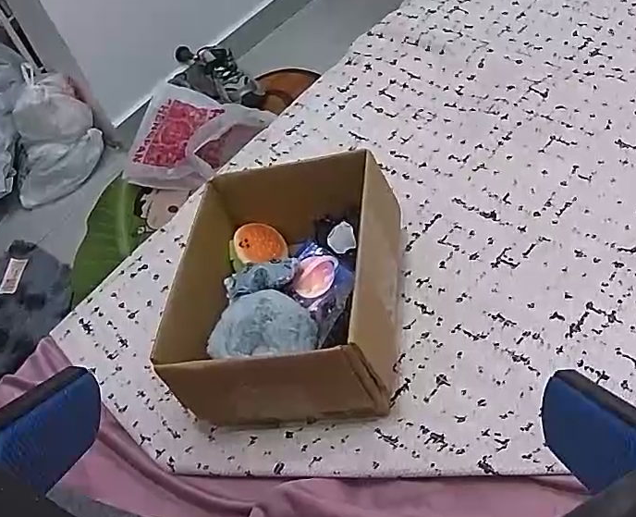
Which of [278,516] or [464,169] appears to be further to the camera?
[464,169]

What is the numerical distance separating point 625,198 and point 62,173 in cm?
140.0

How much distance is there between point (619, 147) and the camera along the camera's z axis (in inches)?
23.08

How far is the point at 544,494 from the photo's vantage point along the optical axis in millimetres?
413

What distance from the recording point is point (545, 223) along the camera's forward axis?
56.7 centimetres

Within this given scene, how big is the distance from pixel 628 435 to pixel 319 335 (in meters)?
0.408

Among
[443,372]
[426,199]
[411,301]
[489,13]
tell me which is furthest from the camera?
[489,13]

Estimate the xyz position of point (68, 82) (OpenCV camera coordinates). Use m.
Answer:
(-0.617, -0.426, 1.590)

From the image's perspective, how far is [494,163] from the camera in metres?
0.632

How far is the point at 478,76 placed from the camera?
722 millimetres

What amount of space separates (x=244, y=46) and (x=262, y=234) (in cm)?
133.5

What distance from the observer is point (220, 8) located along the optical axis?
1746 millimetres

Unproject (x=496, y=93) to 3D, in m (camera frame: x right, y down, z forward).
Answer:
(0.188, -0.171, 0.693)

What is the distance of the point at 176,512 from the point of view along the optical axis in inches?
19.90

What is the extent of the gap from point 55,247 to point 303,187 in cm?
110.3

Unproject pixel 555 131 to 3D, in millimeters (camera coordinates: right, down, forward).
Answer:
(228, -119, 629)

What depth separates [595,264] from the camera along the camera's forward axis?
1.699ft

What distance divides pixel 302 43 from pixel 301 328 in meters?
1.441

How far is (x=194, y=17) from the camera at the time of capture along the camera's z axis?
1703 millimetres

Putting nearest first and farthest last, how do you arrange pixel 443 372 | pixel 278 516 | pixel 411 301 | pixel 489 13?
pixel 278 516
pixel 443 372
pixel 411 301
pixel 489 13

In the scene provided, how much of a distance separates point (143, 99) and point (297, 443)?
53.89 inches

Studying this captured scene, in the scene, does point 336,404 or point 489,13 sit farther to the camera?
point 489,13
